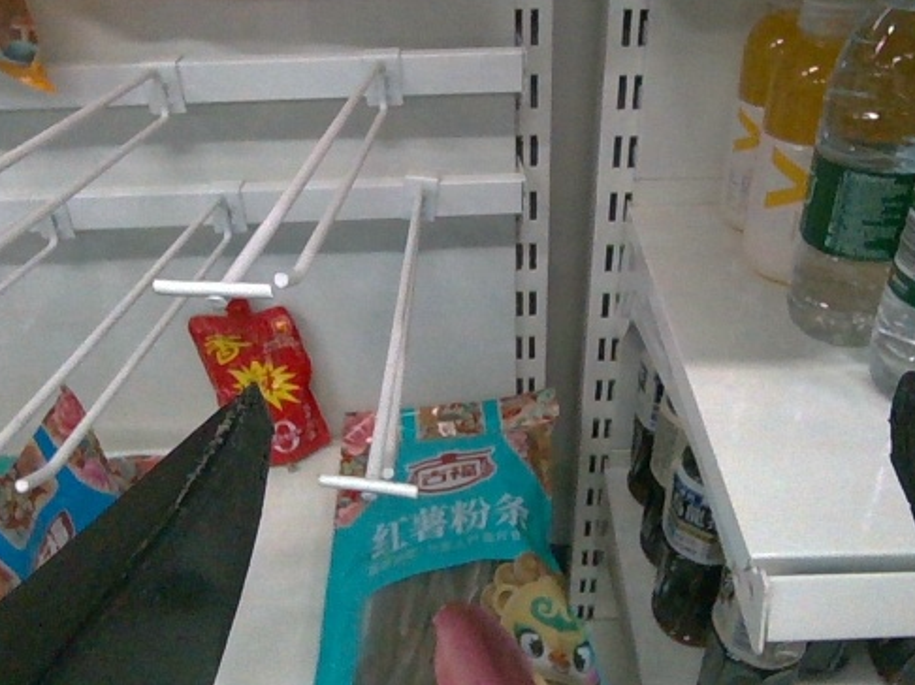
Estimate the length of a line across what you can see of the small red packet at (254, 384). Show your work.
Actual size ~ 8.7 cm
Edges: (218, 401), (310, 361)
Apparent size = sqrt((310 - 218)**2 + (401 - 361)**2) = 100 px
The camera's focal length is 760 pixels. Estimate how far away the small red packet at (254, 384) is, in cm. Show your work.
Depth = focal length * actual size / apparent size = 760 * 8.7 / 100 = 66.1 cm
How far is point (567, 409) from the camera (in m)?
0.751
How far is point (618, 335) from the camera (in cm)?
67.9
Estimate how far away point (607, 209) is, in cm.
61.7
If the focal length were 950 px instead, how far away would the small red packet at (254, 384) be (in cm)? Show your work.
Depth = focal length * actual size / apparent size = 950 * 8.7 / 100 = 82.7 cm
